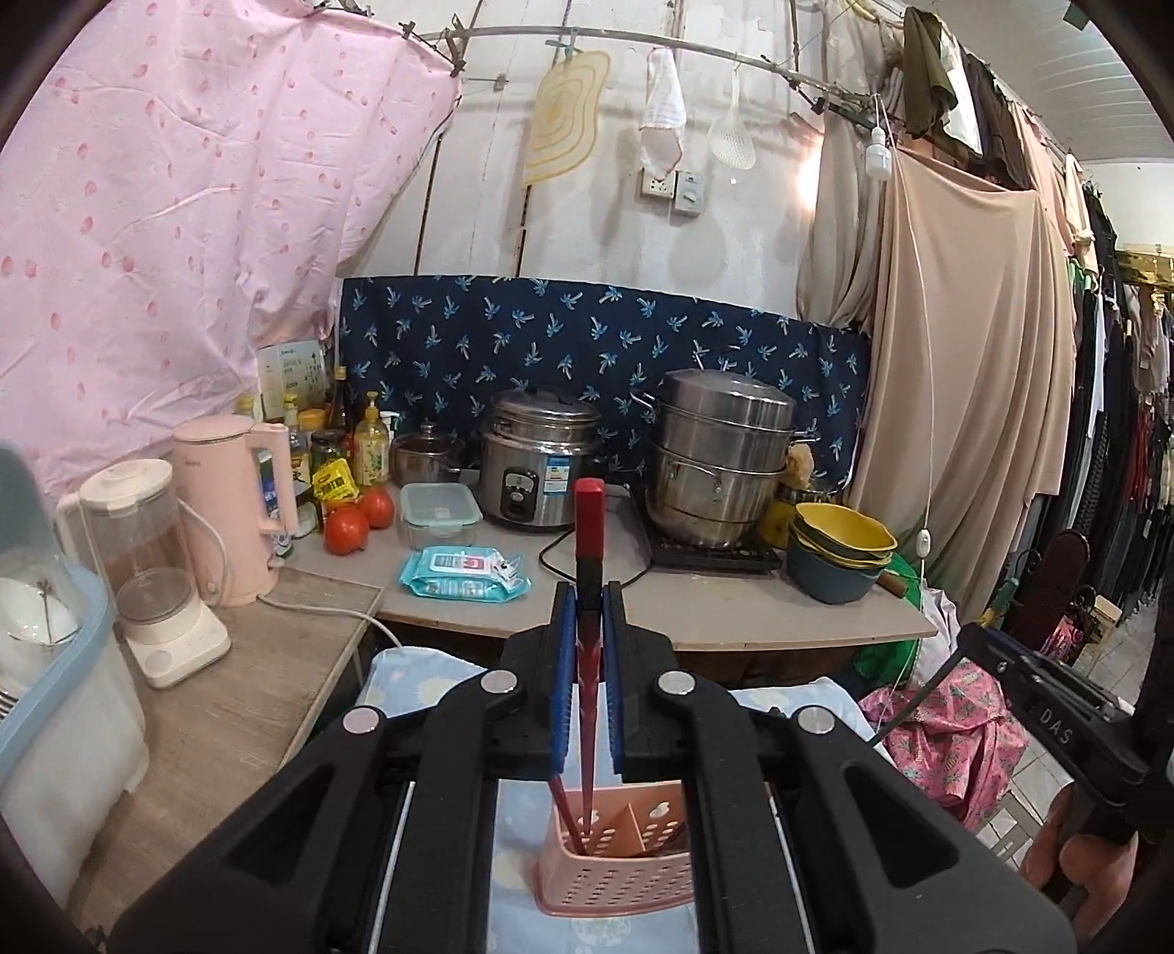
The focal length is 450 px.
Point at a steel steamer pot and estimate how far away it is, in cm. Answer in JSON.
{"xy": [723, 432], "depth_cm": 77.5}
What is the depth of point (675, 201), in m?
1.036
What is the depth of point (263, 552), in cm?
51.2
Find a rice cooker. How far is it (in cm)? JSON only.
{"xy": [540, 442], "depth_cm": 85.5}
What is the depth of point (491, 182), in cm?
101.7
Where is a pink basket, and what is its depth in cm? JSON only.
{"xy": [642, 820], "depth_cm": 28.2}
